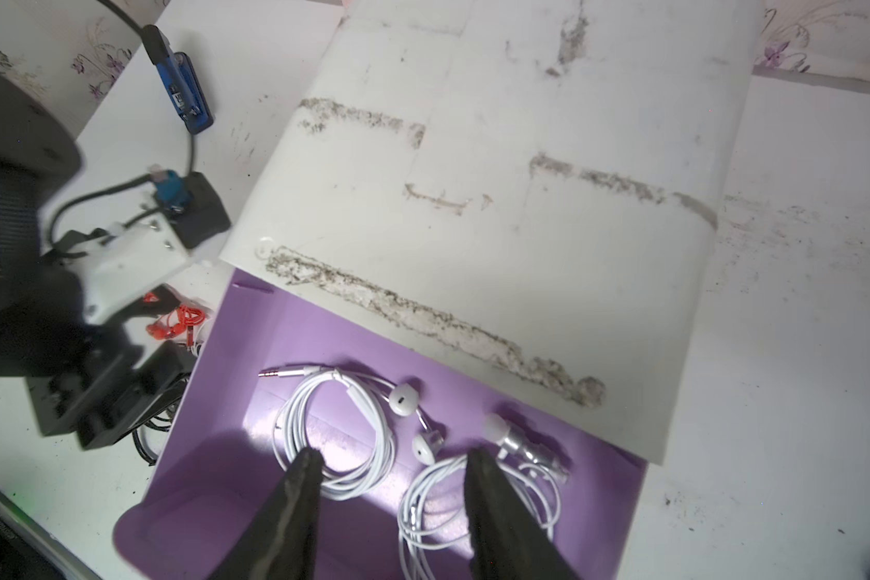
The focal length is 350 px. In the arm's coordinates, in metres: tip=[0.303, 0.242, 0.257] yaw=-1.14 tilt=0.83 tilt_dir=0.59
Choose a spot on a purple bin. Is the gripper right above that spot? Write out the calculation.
Purple bin: at (219, 473)
Going straight down, the gripper lands at: (418, 436)
Offset right in the picture ≈ -0.115 m
Offset up in the picture ≈ -0.020 m
Picture right, in the arm's axes = (cos(yaw), sin(yaw)) = (cos(-1.14), sin(-1.14)) = (0.418, -0.909)
Picture up, in the arm's axes = (-sin(yaw), cos(yaw)) = (0.909, 0.418)
Move = offset right · picture right + offset up · picture up = -0.115 · (0.418, -0.909) + (-0.020) · (0.909, 0.418) = (-0.066, 0.096) m
New position = tip + move = (0.303, 0.242) + (-0.066, 0.096) = (0.237, 0.338) m
Distance to move = √((-0.066)² + 0.096²) = 0.116 m
Lined up (within 0.02 m)? 0.116 ≥ 0.02, so no
